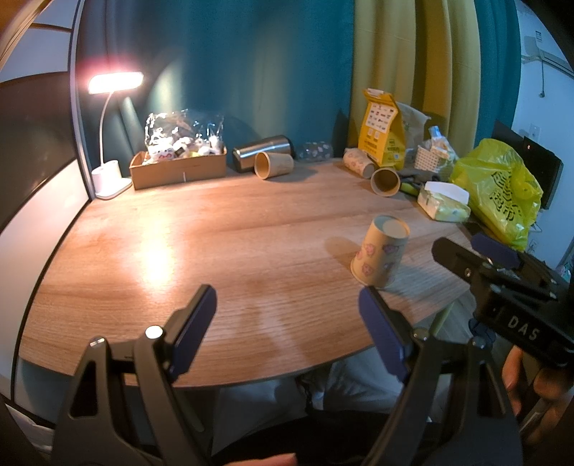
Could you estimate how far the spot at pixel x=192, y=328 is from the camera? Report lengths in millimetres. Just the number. 82
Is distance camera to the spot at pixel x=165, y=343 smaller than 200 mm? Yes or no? yes
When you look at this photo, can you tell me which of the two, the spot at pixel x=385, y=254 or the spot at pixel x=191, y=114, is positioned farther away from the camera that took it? spot at pixel x=191, y=114
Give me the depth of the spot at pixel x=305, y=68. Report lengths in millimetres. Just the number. 516
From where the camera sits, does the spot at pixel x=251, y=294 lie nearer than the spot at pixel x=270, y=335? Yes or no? no
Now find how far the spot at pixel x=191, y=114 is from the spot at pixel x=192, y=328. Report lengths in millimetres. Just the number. 589
